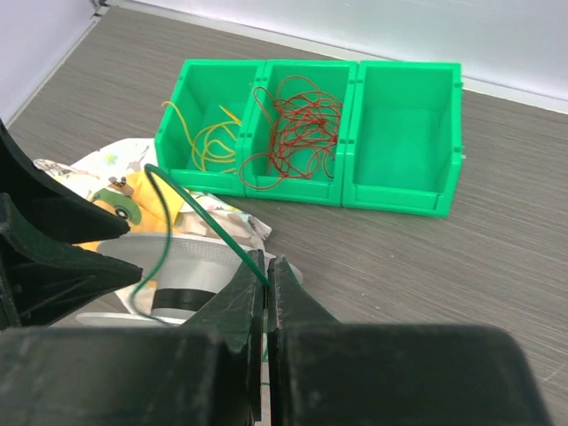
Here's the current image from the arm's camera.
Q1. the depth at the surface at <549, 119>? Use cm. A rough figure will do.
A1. Close to 50cm.

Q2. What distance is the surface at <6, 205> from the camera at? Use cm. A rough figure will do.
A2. 17cm from the camera.

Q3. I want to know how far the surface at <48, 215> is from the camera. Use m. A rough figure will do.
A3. Roughly 0.25m.

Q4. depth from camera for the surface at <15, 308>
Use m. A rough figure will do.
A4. It's 0.20m away.

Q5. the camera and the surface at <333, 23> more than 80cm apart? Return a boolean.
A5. false

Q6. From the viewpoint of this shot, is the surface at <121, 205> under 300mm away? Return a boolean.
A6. false

